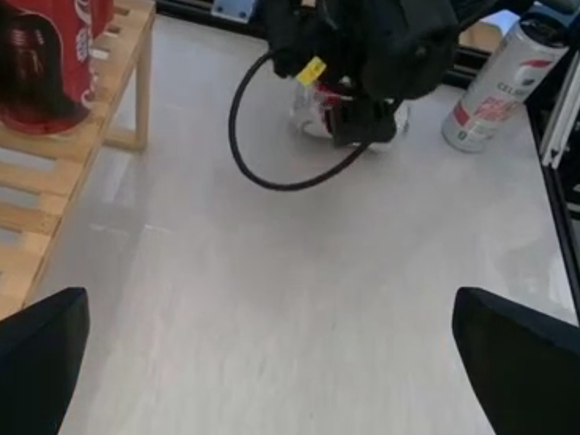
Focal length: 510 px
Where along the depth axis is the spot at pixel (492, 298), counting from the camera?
The camera is 0.103 meters from the spot at pixel (492, 298).
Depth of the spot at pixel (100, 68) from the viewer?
It's about 0.343 meters away.
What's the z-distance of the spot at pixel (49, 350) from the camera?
The depth is 0.083 meters.
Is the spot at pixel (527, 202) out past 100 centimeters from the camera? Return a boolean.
false
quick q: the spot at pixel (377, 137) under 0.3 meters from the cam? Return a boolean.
false
